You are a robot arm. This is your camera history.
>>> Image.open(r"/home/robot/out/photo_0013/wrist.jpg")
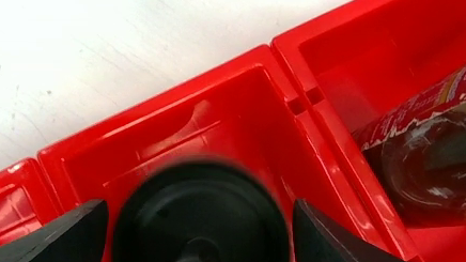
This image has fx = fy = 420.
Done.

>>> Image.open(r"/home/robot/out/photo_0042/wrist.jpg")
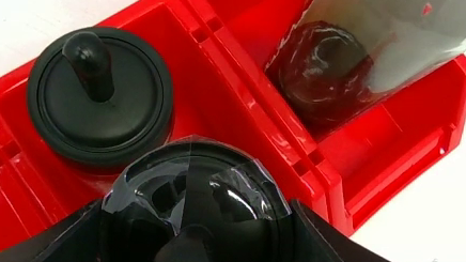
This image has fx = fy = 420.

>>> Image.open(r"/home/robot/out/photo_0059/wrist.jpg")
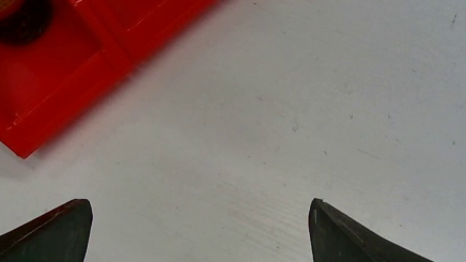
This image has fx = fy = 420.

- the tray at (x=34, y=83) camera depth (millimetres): 384
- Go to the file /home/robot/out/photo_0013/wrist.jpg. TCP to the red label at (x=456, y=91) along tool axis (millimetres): 30
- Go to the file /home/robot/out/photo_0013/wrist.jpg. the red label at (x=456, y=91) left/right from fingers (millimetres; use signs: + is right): 90
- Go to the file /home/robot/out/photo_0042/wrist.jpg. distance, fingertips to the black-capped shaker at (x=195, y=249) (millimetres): 36
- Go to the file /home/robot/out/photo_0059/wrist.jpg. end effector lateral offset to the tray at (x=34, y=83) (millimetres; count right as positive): -162
